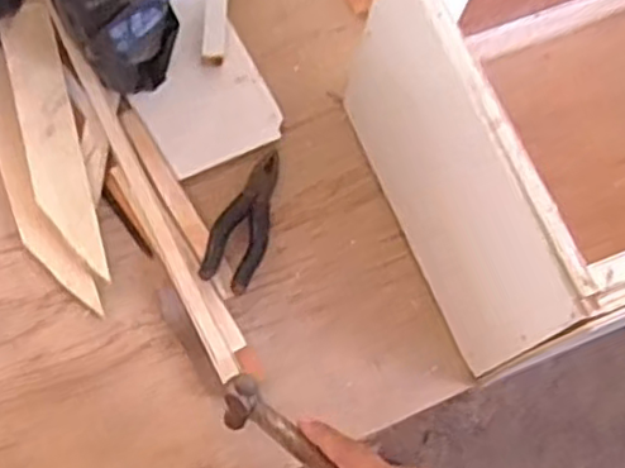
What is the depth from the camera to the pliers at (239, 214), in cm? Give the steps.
Opposite edges: (273, 149), (211, 280)
Real span parallel to the image plane ≈ 13.0 cm
Span in the image = sqrt((273 - 211)^2 + (280 - 149)^2) = 145 px
Focal length ≈ 810 px
Distance = focal length * real span / span in the image = 810 * 13.0 / 145 = 72.6 cm
